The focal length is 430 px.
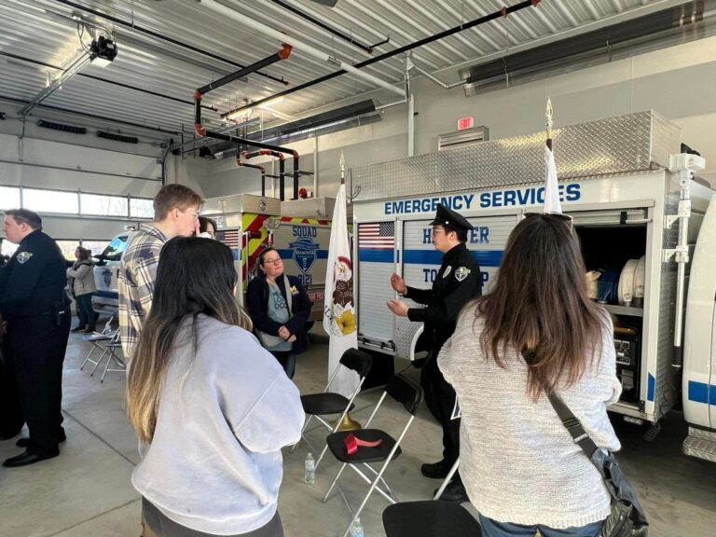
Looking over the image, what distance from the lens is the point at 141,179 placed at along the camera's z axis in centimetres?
1063

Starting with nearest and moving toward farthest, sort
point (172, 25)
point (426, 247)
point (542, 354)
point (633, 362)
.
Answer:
point (542, 354)
point (633, 362)
point (426, 247)
point (172, 25)

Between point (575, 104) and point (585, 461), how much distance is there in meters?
5.42

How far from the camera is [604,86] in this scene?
517cm

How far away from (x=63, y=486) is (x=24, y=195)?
8159mm

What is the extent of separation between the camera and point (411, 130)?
686 centimetres

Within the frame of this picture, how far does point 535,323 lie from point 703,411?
2553mm

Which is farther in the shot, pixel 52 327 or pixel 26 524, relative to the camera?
pixel 52 327

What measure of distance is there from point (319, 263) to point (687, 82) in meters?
5.29

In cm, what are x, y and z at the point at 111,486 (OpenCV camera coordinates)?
(-170, 150, 295)

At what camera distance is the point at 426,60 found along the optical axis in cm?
624

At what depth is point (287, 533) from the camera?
243 cm

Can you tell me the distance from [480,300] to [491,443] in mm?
389

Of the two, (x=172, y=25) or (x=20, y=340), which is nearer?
(x=20, y=340)

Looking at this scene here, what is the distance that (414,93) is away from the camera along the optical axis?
7047 mm

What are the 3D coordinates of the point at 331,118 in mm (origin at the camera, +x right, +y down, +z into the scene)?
(-472, -2659, 7598)

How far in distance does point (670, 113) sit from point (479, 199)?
2946 mm

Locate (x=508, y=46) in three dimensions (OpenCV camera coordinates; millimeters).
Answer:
(2018, -2980, 5730)

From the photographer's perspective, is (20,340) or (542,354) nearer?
(542,354)

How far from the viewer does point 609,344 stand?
113 centimetres

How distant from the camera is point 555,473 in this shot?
1112 mm

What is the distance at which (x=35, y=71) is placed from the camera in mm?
6938

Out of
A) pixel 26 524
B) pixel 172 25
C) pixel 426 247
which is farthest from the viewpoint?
pixel 172 25
